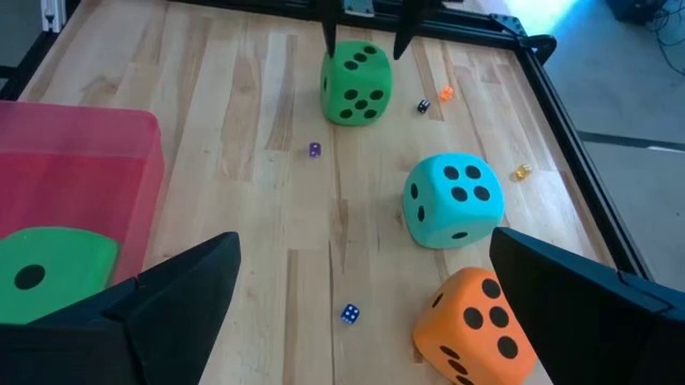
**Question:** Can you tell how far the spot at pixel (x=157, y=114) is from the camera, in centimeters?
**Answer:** 42.4 cm

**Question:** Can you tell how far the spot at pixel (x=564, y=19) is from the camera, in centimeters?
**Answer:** 260.1 cm

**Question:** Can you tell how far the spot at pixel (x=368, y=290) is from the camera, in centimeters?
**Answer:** 35.7 cm

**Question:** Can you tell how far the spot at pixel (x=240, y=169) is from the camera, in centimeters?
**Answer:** 40.4 cm

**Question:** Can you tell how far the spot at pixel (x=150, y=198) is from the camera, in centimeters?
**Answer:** 33.6 cm

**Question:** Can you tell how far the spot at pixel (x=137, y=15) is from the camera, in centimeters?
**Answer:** 51.2 cm

